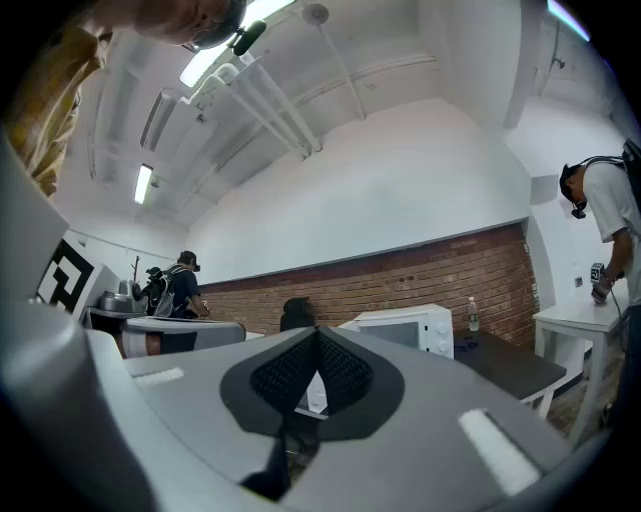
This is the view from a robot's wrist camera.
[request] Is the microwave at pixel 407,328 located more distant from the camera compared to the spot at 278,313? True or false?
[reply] False.
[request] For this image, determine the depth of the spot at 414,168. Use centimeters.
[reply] Roughly 104.2 cm.
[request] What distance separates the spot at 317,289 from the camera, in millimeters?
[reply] Approximately 1373 mm.
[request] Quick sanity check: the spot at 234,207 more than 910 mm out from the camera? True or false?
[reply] True.
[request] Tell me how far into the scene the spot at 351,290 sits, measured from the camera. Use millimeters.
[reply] Close to 1227 mm.
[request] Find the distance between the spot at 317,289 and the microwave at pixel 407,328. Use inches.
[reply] 32.3 in
